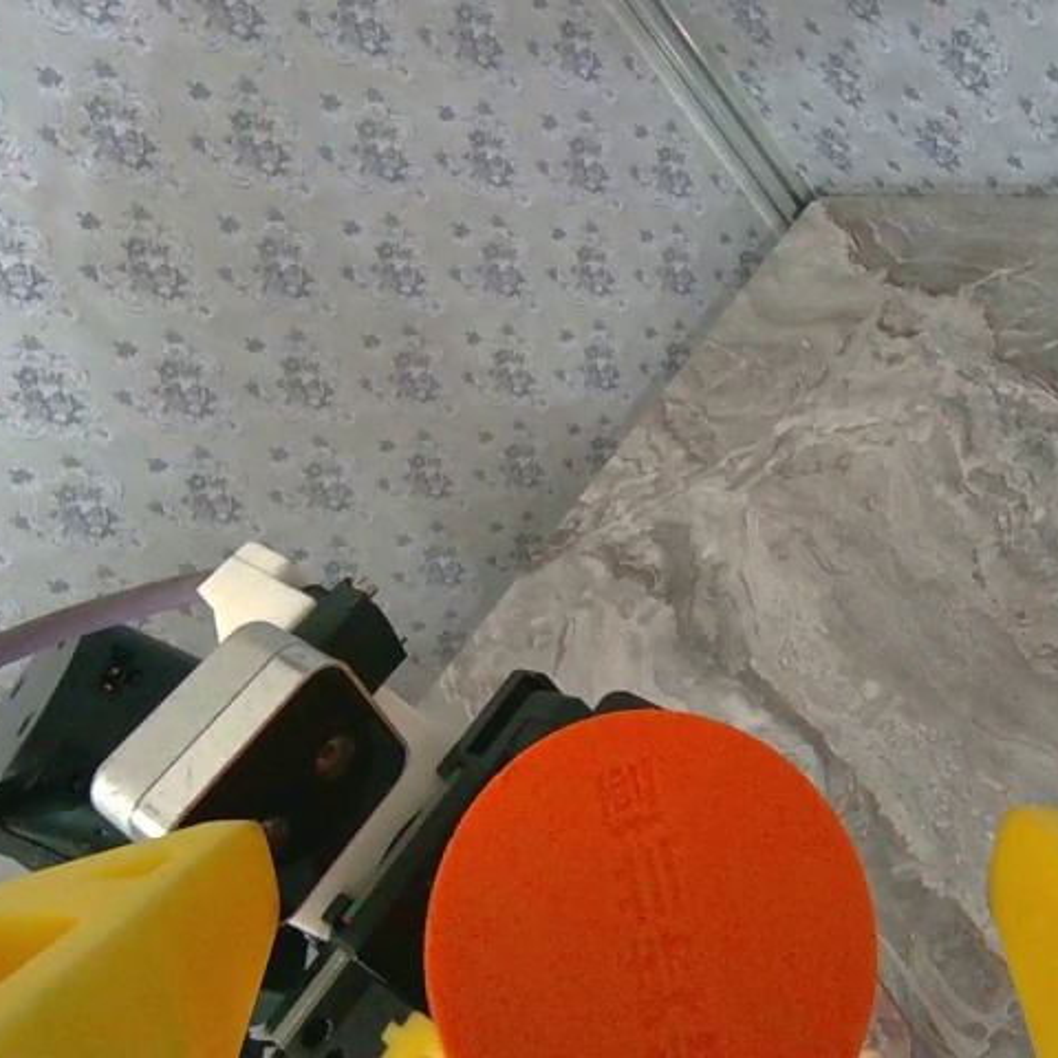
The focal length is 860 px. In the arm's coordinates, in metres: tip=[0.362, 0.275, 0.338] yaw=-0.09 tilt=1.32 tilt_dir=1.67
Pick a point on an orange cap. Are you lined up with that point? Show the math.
Orange cap: pixel (651, 893)
Where the gripper would land if lowered vertically: (632, 856)
Offset right in the picture ≈ 0.000 m
Offset up in the picture ≈ -0.004 m
Picture right, in the arm's axes = (cos(yaw), sin(yaw)) = (cos(-0.09), sin(-0.09)) = (0.996, -0.090)
Picture up, in the arm's axes = (-sin(yaw), cos(yaw)) = (0.090, 0.996)
Move = offset right × picture right + offset up × picture up = 0.000 × (0.996, -0.090) + (-0.004) × (0.090, 0.996) = (0.000, -0.004) m
New position = tip + move = (0.362, 0.275) + (0.000, -0.004) = (0.362, 0.271) m
Distance to move = √(0.000² + (-0.004)²) = 0.004 m
Lined up (within 0.02 m)? 0.004 < 0.02, so yes
